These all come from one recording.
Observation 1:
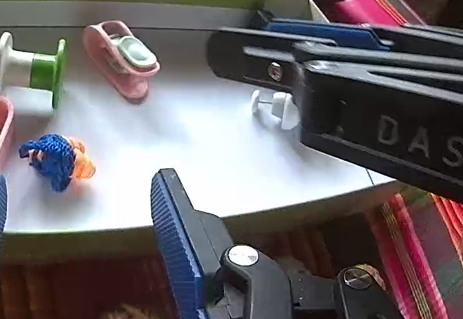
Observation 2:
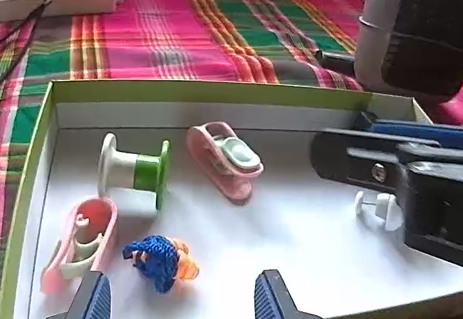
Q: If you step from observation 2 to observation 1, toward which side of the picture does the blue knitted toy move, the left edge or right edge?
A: left edge
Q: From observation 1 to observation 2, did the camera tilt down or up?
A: up
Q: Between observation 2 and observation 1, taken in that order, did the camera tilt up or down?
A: down
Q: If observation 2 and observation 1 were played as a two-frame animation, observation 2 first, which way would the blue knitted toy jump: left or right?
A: left
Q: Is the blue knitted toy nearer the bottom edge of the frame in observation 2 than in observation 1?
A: yes
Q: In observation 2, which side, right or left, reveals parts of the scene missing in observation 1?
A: left
